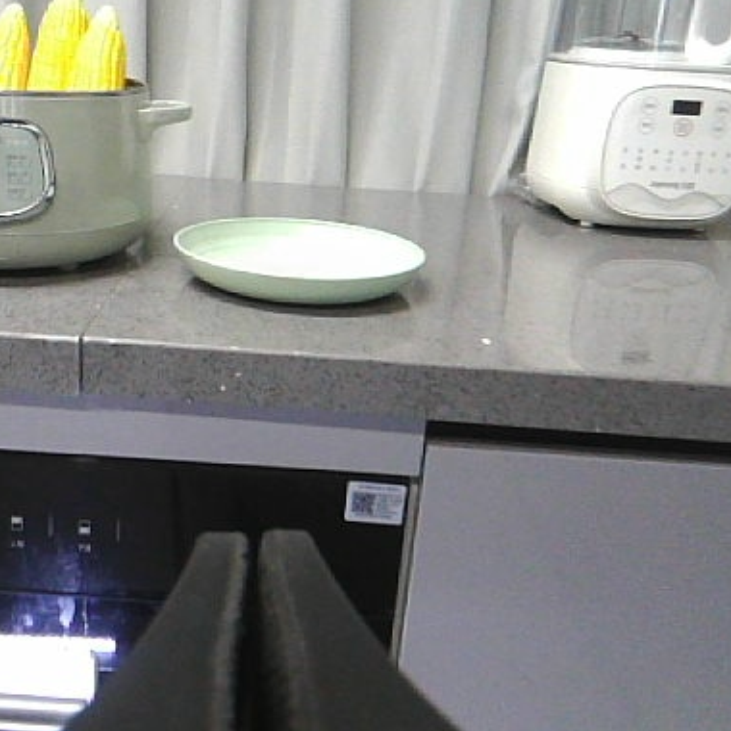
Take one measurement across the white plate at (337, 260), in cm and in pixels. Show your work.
True size ~ 18.5 cm
Edge pixels: (185, 260), (424, 260)
Apparent size = 424 - 185 = 239 px
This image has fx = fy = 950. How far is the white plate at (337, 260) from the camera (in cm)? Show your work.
Depth = focal length * true size / apparent size = 950 * 18.5 / 239 = 73.5 cm
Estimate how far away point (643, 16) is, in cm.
103.4
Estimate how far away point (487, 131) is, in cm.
118.3
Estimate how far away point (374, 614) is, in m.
0.683
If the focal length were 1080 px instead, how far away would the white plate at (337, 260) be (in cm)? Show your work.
Depth = focal length * true size / apparent size = 1080 * 18.5 / 239 = 83.6 cm
